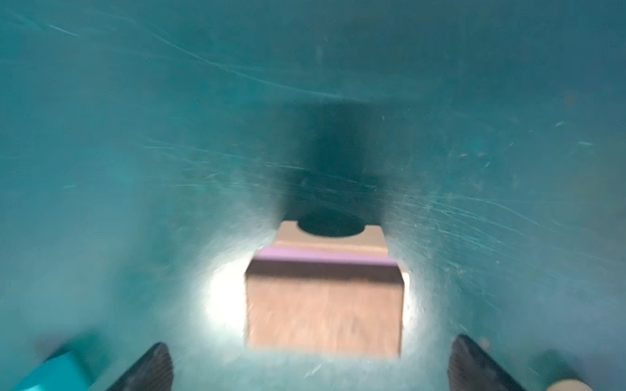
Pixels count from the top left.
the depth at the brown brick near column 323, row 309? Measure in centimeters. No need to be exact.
12 centimeters.

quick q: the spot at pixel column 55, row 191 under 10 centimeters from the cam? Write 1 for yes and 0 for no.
0

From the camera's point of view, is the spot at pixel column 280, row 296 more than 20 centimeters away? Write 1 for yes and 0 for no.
0

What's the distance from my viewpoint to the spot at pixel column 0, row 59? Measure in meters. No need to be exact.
0.17 meters.

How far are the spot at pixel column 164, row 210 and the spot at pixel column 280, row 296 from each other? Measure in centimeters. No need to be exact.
11 centimeters.

